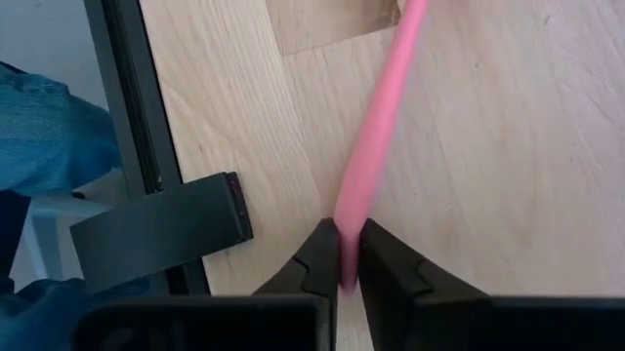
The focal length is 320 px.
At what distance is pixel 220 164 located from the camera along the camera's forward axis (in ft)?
0.301

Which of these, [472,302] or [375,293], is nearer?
[472,302]

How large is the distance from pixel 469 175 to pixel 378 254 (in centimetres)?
3.0

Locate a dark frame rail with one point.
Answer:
(146, 127)

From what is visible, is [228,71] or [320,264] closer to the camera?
[320,264]

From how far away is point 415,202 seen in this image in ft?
0.260

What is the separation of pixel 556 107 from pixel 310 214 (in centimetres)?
7.2

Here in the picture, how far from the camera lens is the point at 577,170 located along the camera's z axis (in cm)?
8.3

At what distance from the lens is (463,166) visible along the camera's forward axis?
7.9cm

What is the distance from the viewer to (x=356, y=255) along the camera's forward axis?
3.33 inches

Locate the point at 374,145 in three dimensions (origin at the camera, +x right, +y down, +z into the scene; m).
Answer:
(0.016, -0.008, 0.081)

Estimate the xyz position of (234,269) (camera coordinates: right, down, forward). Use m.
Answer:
(-0.023, 0.027, 0.091)

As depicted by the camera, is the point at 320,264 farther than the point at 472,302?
Yes

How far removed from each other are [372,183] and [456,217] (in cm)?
2.2

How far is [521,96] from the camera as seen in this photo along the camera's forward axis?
0.082 meters

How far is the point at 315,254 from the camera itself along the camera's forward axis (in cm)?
7.5

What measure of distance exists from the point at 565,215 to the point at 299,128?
0.074m

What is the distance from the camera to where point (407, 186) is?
0.079 metres
